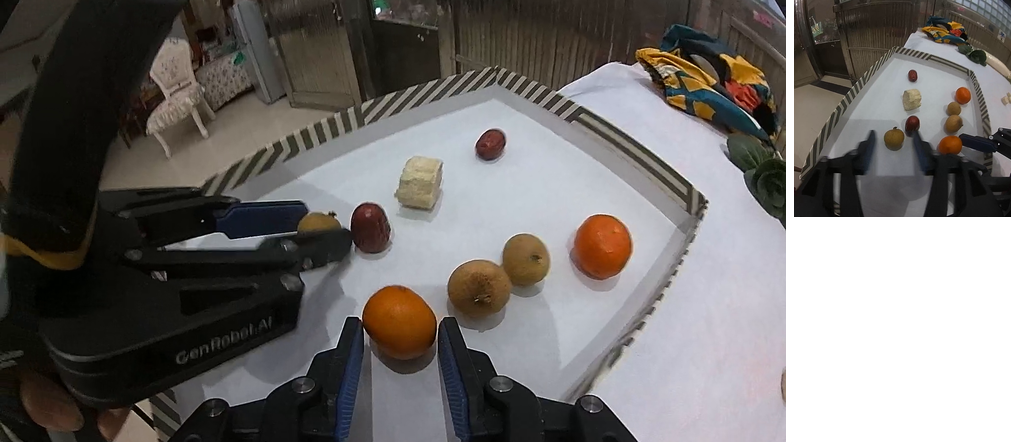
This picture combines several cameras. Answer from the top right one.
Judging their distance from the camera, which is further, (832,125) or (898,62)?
(898,62)

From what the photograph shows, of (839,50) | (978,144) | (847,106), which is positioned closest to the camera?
(978,144)

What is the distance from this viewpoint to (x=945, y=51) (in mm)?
356

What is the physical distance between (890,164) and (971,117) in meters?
0.17

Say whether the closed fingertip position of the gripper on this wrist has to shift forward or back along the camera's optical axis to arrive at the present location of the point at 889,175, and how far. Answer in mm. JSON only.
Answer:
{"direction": "back", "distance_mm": 22}

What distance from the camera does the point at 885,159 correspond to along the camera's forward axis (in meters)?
0.12

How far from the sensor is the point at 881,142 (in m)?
0.13

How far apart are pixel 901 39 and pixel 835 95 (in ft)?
3.50

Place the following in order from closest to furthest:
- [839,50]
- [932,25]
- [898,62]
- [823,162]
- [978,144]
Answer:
1. [823,162]
2. [978,144]
3. [898,62]
4. [932,25]
5. [839,50]

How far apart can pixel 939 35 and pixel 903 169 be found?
21.98 inches

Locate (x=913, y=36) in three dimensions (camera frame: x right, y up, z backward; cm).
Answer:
(6.7, 38.2, -44.6)

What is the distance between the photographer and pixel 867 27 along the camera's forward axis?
61.5 centimetres

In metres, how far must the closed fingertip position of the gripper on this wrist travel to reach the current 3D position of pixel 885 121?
0.03

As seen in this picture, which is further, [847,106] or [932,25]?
[932,25]

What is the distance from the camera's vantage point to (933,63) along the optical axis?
244 millimetres

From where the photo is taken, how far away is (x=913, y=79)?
0.20 metres

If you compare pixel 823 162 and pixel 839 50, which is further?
pixel 839 50

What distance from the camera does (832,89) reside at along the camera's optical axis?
1.20 metres

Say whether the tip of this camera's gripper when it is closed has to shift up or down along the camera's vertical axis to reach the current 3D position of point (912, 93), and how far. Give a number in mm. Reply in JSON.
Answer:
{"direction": "up", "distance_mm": 58}

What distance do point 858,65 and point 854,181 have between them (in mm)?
1154

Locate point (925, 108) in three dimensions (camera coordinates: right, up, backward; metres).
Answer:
(0.039, -0.001, -0.171)

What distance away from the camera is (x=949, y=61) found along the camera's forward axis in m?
0.23

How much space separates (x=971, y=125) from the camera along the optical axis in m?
0.16

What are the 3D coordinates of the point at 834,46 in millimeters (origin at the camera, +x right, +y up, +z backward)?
(-813, 773, -892)

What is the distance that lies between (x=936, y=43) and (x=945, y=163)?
20.45 inches

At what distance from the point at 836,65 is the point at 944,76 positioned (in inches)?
59.78

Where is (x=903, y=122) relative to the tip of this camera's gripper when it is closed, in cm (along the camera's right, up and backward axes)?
(1.3, 1.6, -2.3)
